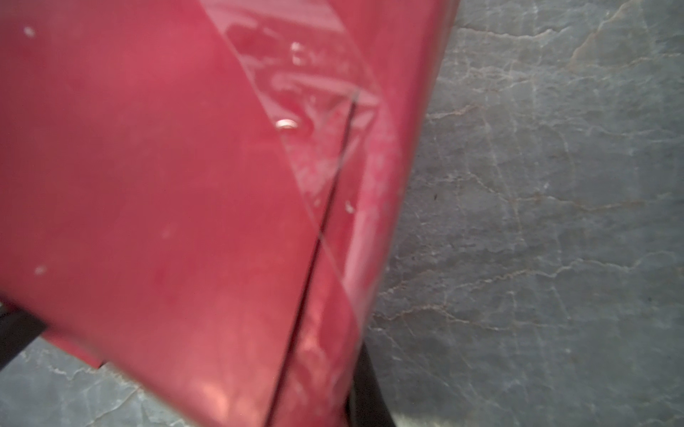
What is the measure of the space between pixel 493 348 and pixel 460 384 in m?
0.02

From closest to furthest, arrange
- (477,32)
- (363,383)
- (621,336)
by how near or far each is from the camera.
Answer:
1. (363,383)
2. (621,336)
3. (477,32)

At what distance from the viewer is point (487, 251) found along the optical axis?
0.343 feet

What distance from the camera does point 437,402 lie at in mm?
102

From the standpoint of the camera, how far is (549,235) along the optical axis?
0.10 metres

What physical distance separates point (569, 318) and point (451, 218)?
2.29 inches

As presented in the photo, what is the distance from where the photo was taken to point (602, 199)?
0.325 feet

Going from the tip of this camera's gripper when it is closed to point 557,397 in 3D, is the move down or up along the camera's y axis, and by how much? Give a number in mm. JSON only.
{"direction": "down", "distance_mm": 21}

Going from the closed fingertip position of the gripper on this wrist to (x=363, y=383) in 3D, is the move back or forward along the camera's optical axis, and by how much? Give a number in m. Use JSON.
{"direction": "back", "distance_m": 0.029}

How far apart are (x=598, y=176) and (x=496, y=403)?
0.322ft

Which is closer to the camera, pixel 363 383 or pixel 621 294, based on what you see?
pixel 363 383

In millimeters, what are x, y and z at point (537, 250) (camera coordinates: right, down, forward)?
(81, 18, 101)

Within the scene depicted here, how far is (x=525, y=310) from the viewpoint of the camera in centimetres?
10.0

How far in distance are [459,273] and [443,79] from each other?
0.280 ft

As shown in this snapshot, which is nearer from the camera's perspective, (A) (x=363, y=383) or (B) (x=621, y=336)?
(A) (x=363, y=383)

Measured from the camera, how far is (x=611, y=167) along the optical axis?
0.10m

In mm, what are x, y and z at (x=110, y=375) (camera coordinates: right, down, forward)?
(-128, 87, 131)

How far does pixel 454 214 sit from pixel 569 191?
0.05 m

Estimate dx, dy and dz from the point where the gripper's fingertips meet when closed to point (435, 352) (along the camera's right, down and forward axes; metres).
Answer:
(0.040, 0.009, 0.010)

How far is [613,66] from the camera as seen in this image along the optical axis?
0.339 feet

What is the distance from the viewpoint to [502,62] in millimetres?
112

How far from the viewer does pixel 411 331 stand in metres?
0.11

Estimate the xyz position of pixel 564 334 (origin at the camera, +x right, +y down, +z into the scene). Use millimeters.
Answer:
(88, 49, 97)

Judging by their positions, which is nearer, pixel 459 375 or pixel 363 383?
pixel 363 383

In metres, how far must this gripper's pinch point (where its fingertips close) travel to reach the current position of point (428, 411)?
0.05

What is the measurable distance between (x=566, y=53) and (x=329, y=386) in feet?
0.52

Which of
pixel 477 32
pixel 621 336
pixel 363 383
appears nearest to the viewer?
pixel 363 383
